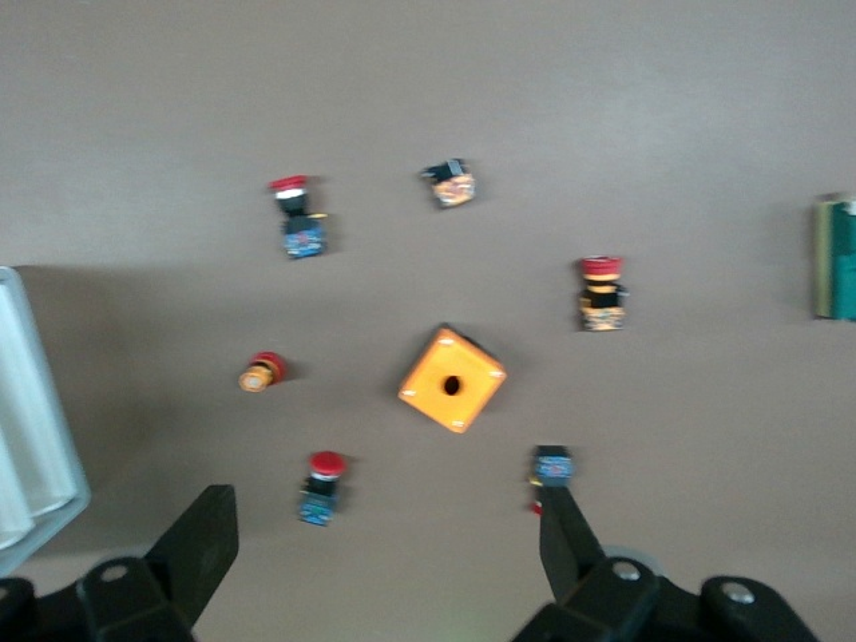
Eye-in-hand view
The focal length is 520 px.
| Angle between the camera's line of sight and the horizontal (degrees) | 77 |
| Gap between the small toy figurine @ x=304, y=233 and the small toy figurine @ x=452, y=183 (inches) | 4.0 |
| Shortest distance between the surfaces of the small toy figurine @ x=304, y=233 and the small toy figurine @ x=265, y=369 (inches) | 4.6 |
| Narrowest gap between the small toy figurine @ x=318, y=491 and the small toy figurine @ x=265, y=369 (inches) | 3.6 |
